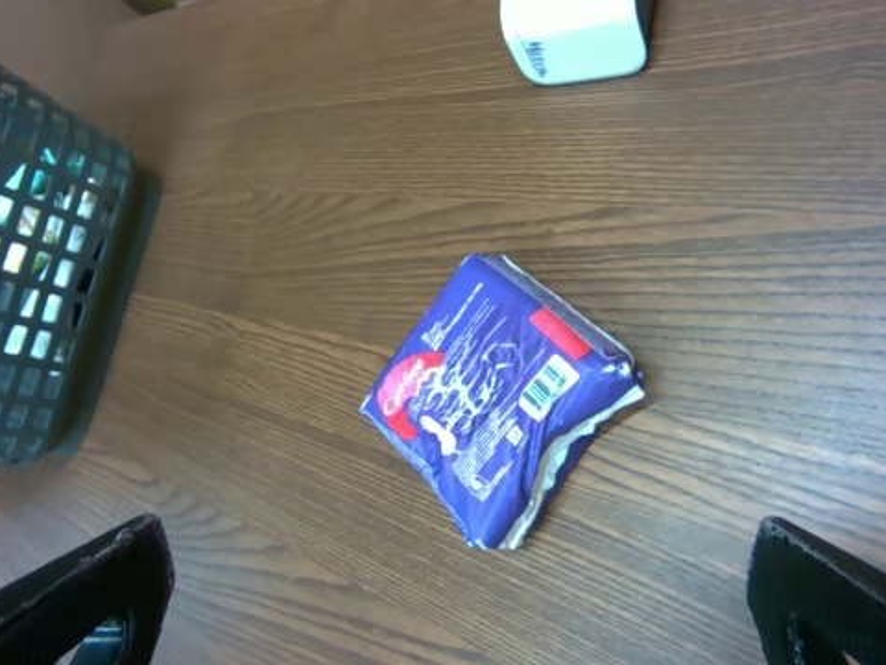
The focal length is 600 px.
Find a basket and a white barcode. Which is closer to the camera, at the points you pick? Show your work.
Basket: at (15, 196), depth ≈ 54.5 cm
White barcode: at (558, 375), depth ≈ 31.0 cm
Comparison: 31.0 < 54.5
Closer: white barcode
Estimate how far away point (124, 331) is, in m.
0.645
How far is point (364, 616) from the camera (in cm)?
40.1
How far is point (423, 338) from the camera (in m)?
0.363
